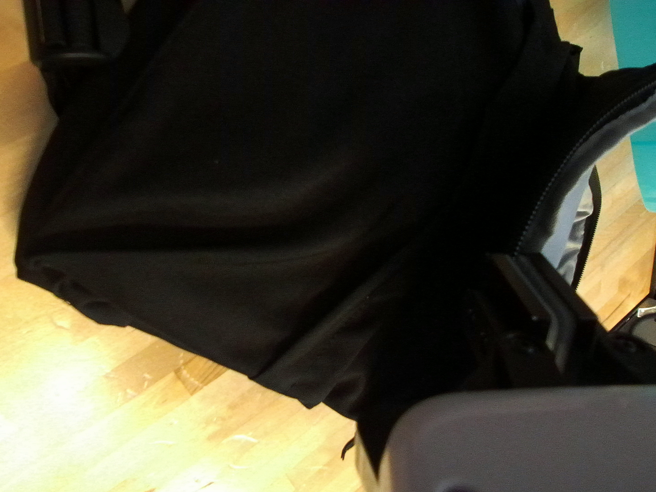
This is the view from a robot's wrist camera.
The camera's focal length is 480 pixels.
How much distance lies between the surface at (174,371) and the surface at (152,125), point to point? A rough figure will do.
18 cm.
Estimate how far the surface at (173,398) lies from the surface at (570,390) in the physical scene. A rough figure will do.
30 cm.
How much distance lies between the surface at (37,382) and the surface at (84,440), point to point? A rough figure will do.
6 cm.
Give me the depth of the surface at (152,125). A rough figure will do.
22 cm.
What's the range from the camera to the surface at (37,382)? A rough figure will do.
27 cm.
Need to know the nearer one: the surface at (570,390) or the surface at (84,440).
The surface at (570,390).
